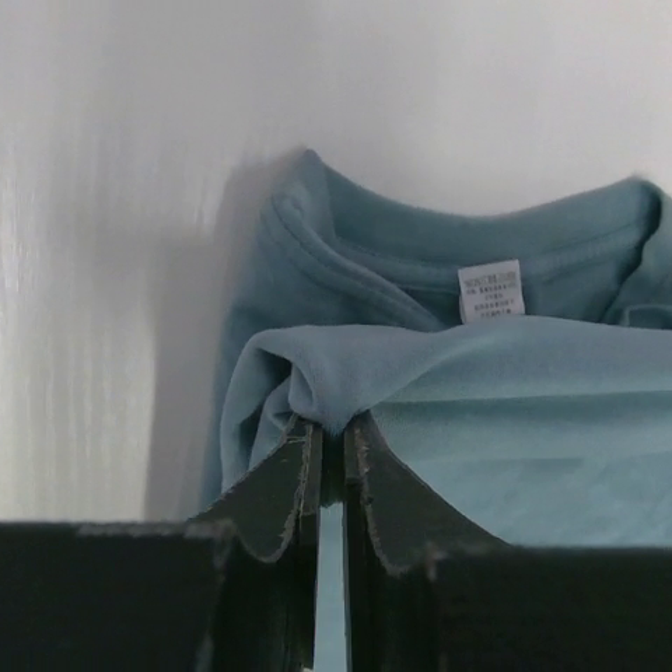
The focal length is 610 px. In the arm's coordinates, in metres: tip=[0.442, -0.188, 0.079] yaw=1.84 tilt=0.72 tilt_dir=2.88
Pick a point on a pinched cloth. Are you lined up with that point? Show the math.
Pinched cloth: pixel (333, 406)
Going straight down, the gripper lands at: (258, 343)
Gap right in the picture: about -0.007 m (as if seen from straight overhead; perspective puts the point's pixel right of the landing spot)
Gap up in the picture: about 0.009 m (as if seen from straight overhead; perspective puts the point's pixel below the landing spot)
Picture right, in the arm's axes = (cos(yaw), sin(yaw)) = (cos(1.84), sin(1.84)) = (-0.266, 0.964)
Picture up, in the arm's axes = (-sin(yaw), cos(yaw)) = (-0.964, -0.266)
Move = gap right * picture right + gap up * picture up = -0.007 * (-0.266, 0.964) + 0.009 * (-0.964, -0.266) = (-0.007, -0.009) m
New position = tip + move = (0.442, -0.188) + (-0.007, -0.009) = (0.435, -0.197) m
Length of the move = sqrt((-0.007)^2 + (-0.009)^2) = 0.011 m
Lined up (within 0.02 m)? 0.011 < 0.02, so yes
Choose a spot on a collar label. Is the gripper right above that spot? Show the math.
Collar label: pixel (492, 291)
Going straight down, the gripper lands at: (258, 343)
Gap right in the picture: about 0.087 m
Gap up in the picture: about 0.014 m
Picture right, in the arm's axes = (cos(yaw), sin(yaw)) = (cos(1.84), sin(1.84)) = (-0.266, 0.964)
Picture up, in the arm's axes = (-sin(yaw), cos(yaw)) = (-0.964, -0.266)
Move = gap right * picture right + gap up * picture up = 0.087 * (-0.266, 0.964) + 0.014 * (-0.964, -0.266) = (-0.037, 0.080) m
New position = tip + move = (0.442, -0.188) + (-0.037, 0.080) = (0.405, -0.108) m
Length of the move = sqrt((-0.037)^2 + 0.080^2) = 0.088 m
Lined up (within 0.02 m)? 0.088 >= 0.02, so no
